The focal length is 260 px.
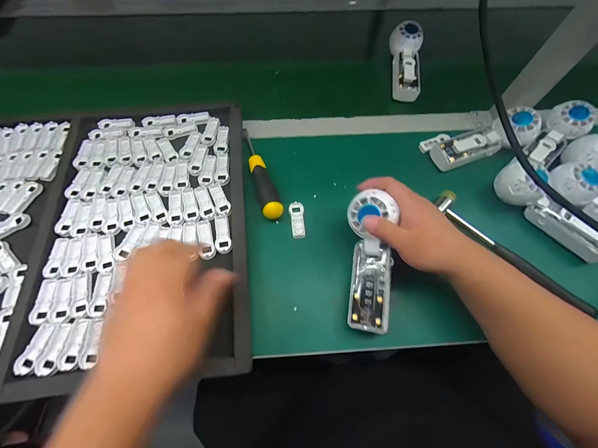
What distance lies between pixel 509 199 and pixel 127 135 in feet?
2.029

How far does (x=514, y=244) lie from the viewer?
40.6cm

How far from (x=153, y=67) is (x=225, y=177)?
1.169 feet

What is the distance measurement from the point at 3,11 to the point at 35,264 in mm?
652

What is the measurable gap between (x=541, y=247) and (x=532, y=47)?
30.5cm

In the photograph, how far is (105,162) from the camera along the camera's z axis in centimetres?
41.7

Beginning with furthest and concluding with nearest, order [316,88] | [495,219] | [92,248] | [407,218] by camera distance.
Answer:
1. [316,88]
2. [495,219]
3. [92,248]
4. [407,218]

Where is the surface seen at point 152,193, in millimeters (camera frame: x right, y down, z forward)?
(-223, -46, 397)

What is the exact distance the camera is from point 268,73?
0.542m

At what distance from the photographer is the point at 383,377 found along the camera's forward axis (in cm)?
34.3

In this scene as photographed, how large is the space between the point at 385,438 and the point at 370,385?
0.057 metres

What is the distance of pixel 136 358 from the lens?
0.213 metres

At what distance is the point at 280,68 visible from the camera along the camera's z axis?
1.763 feet

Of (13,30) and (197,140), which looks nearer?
(197,140)

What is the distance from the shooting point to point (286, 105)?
22.42 inches

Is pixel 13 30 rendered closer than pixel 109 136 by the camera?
No

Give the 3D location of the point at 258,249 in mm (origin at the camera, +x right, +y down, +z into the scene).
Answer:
(-61, 39, 392)

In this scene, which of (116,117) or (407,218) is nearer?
(407,218)

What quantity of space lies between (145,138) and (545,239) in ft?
2.112

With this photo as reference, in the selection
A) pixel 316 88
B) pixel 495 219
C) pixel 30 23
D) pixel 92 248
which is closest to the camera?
pixel 92 248

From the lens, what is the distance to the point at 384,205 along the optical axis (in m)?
0.310

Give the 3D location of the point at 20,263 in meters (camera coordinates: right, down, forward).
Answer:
(-0.373, 0.053, 0.348)

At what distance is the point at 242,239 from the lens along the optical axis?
36.6cm
